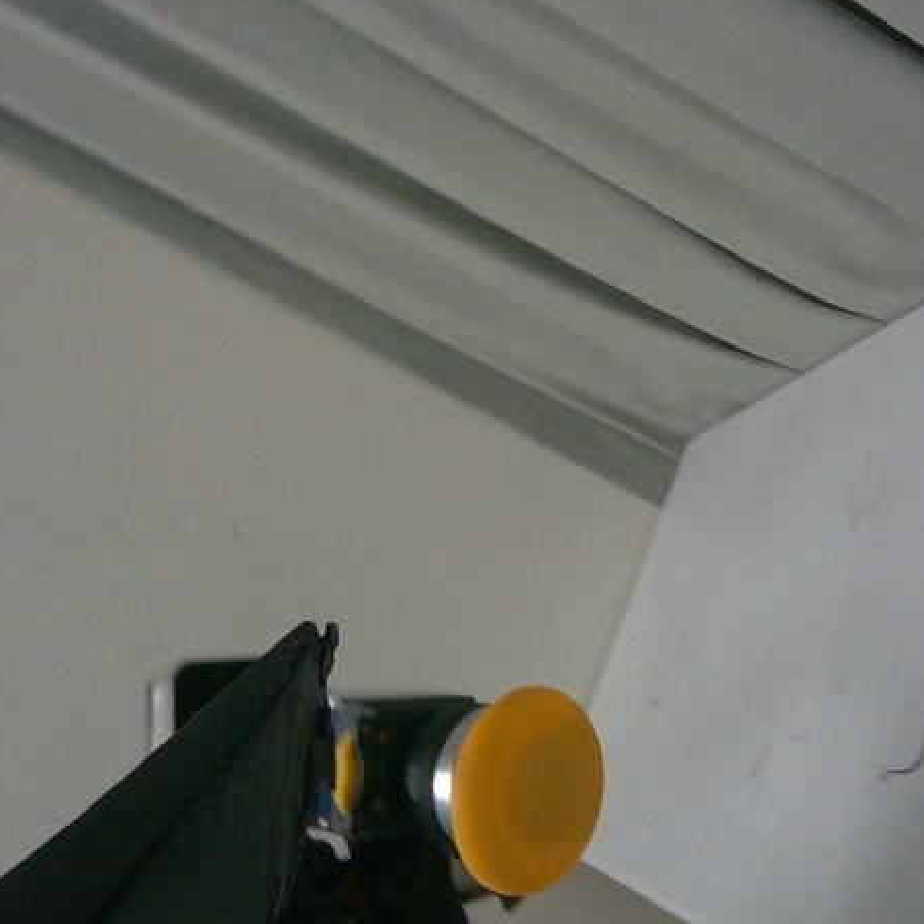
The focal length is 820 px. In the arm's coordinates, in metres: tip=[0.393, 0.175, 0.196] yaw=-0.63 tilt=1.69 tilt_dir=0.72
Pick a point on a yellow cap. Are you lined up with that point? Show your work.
Yellow cap: at (530, 788)
Spot straight below the gripper: right of the picture
Gap right in the picture ≈ -0.050 m
Gap up in the picture ≈ 0.033 m
Picture right, in the arm's axes = (cos(yaw), sin(yaw)) = (cos(-0.63), sin(-0.63)) = (0.808, -0.589)
Picture up, in the arm's axes = (-sin(yaw), cos(yaw)) = (0.589, 0.808)
Move = gap right × picture right + gap up × picture up = -0.050 × (0.808, -0.589) + 0.033 × (0.589, 0.808) = (-0.021, 0.056) m
Target = tip + move = (0.393, 0.175) + (-0.021, 0.056) = (0.372, 0.231) m
Distance to move = √((-0.021)² + 0.056²) = 0.060 m
Lined up (within 0.02 m)? 0.060 ≥ 0.02, so no
